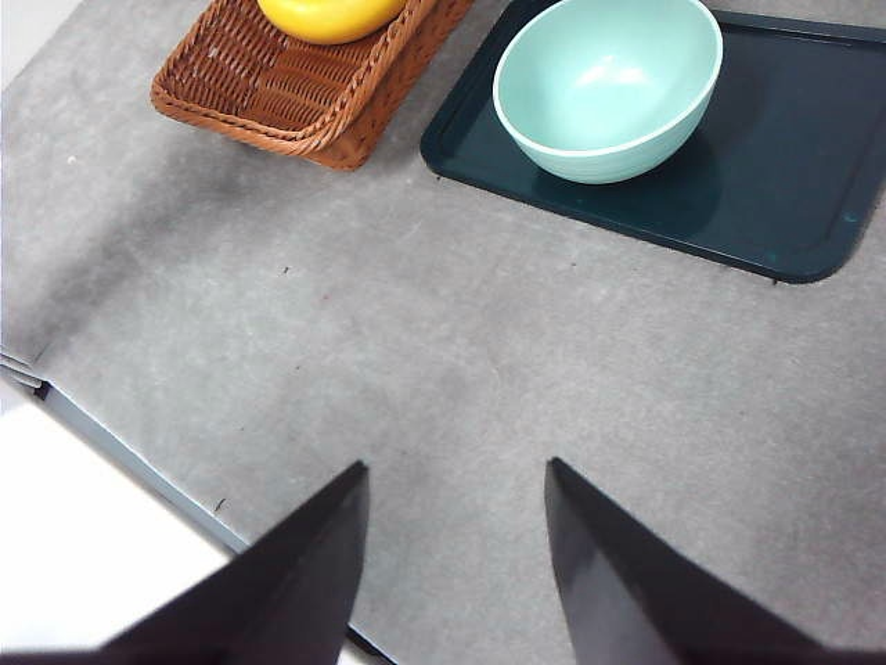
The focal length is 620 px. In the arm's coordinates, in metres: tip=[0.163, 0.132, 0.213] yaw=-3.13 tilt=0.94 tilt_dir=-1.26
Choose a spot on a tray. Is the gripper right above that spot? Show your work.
Tray: at (775, 179)
Where the gripper would land: (614, 595)
Offset right in the image ≈ 0.110 m
Offset up in the image ≈ 0.202 m
Image right, in the arm's axes = (cos(yaw), sin(yaw)) = (cos(-3.13), sin(-3.13)) = (-1.000, -0.012)
Image up, in the arm's axes = (-sin(yaw), cos(yaw)) = (0.012, -1.000)
Move = offset right * image right + offset up * image up = 0.110 * (-1.000, -0.012) + 0.202 * (0.012, -1.000) = (-0.108, -0.203) m
Goal = tip + move = (0.163, 0.132) + (-0.108, -0.203) = (0.055, -0.071) m
Distance to move = sqrt((-0.108)^2 + (-0.203)^2) = 0.230 m
Lined up (within 0.02 m)? 0.230 >= 0.02, so no
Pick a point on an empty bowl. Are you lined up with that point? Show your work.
Empty bowl: at (608, 85)
Where the gripper would land: (614, 595)
Offset right in the image ≈ 0.034 m
Offset up in the image ≈ 0.289 m
Image right, in the arm's axes = (cos(yaw), sin(yaw)) = (cos(-3.13), sin(-3.13)) = (-1.000, -0.012)
Image up, in the arm's axes = (-sin(yaw), cos(yaw)) = (0.012, -1.000)
Move = offset right * image right + offset up * image up = 0.034 * (-1.000, -0.012) + 0.289 * (0.012, -1.000) = (-0.031, -0.289) m
Goal = tip + move = (0.163, 0.132) + (-0.031, -0.289) = (0.132, -0.157) m
Distance to move = sqrt((-0.031)^2 + (-0.289)^2) = 0.291 m
Lined up (within 0.02 m)? 0.291 >= 0.02, so no
